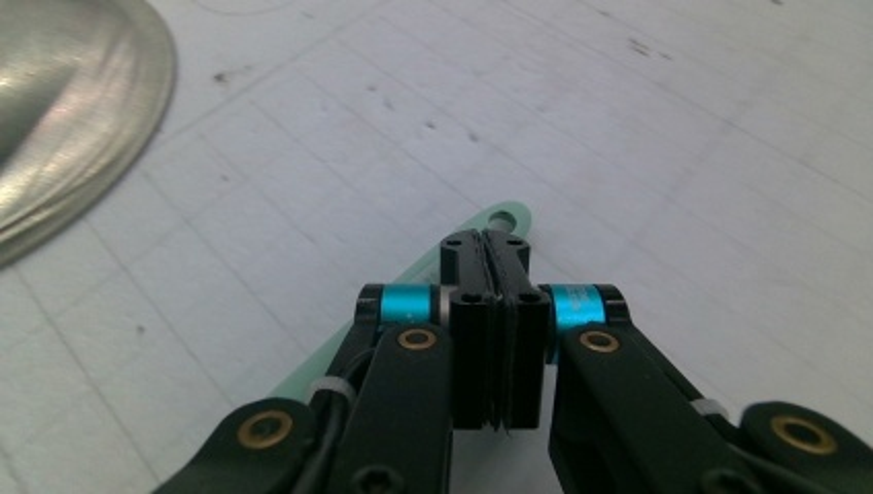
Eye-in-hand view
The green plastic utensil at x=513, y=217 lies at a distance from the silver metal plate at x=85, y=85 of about 144 mm.
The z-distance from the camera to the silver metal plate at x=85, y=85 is 144 mm.
